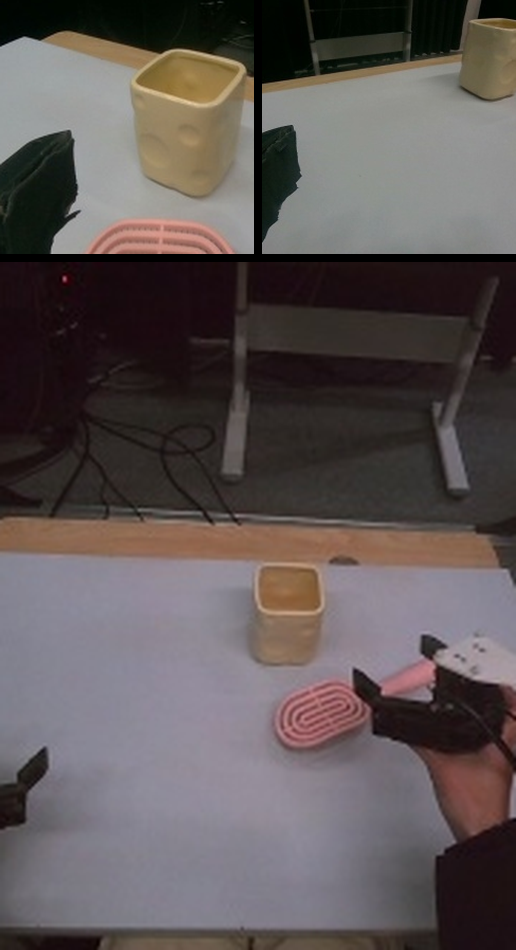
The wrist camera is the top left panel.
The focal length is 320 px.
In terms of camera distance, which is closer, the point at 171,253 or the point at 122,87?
the point at 171,253

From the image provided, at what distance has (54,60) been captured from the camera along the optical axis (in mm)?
561

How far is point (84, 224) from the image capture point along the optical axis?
29.3cm

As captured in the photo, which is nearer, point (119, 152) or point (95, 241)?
point (95, 241)

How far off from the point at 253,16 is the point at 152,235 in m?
1.736

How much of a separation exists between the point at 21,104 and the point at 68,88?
0.067m

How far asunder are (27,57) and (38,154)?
0.535 meters

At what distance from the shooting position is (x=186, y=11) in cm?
150.3

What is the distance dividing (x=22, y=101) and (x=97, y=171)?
0.187 metres

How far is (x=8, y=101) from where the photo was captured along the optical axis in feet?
1.549

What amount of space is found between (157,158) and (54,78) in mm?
283

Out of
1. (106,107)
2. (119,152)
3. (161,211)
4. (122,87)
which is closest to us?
(161,211)

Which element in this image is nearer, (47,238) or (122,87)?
(47,238)

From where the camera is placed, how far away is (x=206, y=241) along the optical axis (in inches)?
8.93

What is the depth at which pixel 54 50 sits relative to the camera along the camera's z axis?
59.2cm

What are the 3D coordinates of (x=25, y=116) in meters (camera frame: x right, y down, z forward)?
(-0.130, -0.014, 0.440)

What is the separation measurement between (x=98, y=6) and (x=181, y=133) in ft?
5.020

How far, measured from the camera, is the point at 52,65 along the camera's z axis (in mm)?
549

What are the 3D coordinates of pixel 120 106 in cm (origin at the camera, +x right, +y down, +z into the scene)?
(-0.7, -2.8, 43.5)

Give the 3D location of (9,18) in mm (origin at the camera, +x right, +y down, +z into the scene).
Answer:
(-400, -378, 1178)

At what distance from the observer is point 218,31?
1848 millimetres

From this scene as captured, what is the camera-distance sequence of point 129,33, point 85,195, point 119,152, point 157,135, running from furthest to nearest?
point 129,33, point 119,152, point 85,195, point 157,135

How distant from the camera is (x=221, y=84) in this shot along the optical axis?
292 millimetres
